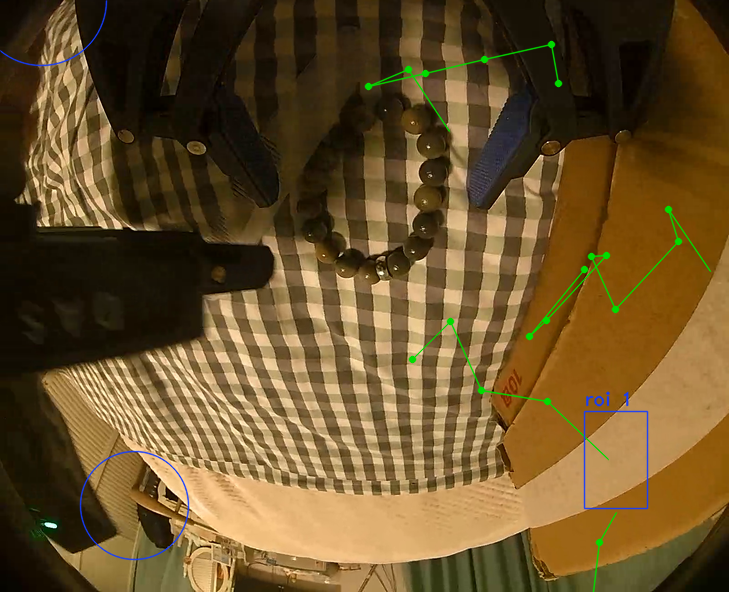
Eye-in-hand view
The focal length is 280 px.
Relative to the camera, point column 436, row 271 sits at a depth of 128 mm.
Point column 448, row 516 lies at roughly 231 mm from the camera.
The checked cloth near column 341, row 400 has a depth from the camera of 174 mm.
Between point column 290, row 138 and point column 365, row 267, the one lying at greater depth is point column 365, row 267.
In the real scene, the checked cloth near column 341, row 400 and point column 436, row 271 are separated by 108 mm, point to point.
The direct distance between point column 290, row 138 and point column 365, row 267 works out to 67 mm.
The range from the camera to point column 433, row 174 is 105 mm.
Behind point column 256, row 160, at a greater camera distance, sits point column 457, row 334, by 62 mm.
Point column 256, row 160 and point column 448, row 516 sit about 370 mm from each other.
